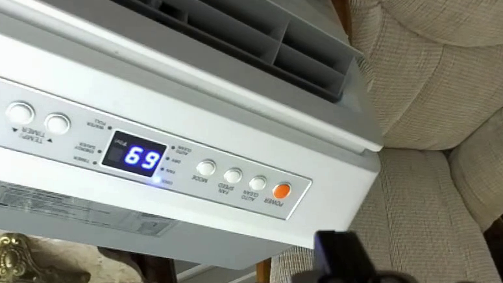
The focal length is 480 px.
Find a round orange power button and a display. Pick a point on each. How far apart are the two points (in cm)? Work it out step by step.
Round orange power button: pixel (283, 189), depth ≈ 41.7 cm
Display: pixel (135, 153), depth ≈ 34.8 cm
Difference in the image plane ≈ 11.5 cm
Depth difference = 41.7 - 34.8 = 6.9 cm
Total distance = √(difference in the image plane² + depth difference²) = √(11.5² + 6.9²) = 13.4 cm
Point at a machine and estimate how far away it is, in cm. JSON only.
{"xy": [115, 106], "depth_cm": 32.2}
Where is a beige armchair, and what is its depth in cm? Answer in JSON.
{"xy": [461, 26], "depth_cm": 76.3}
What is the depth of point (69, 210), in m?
0.408
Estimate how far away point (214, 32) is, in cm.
38.4
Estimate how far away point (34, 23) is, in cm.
28.9
